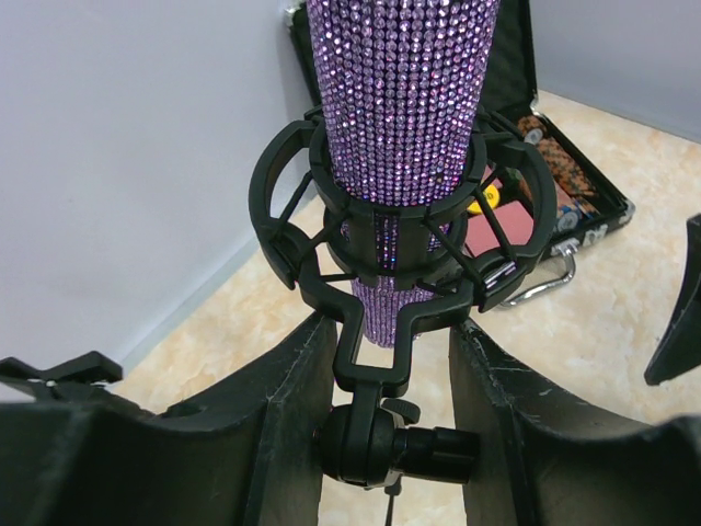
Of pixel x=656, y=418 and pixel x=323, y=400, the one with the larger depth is pixel x=656, y=418.
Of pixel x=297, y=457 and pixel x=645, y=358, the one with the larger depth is pixel x=645, y=358.
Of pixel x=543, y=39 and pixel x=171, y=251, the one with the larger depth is pixel x=543, y=39.
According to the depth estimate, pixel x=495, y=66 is 62 cm from the camera.
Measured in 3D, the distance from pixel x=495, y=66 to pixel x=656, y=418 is 46 cm.
